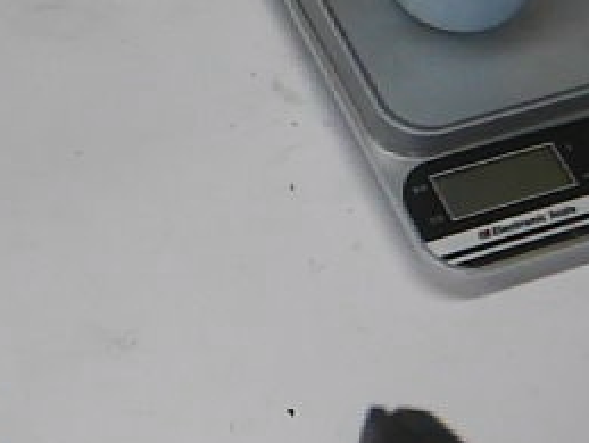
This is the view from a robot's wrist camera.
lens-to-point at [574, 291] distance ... 440 millimeters
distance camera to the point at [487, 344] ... 422 millimeters
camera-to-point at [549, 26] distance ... 462 millimeters
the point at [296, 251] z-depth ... 433 millimeters
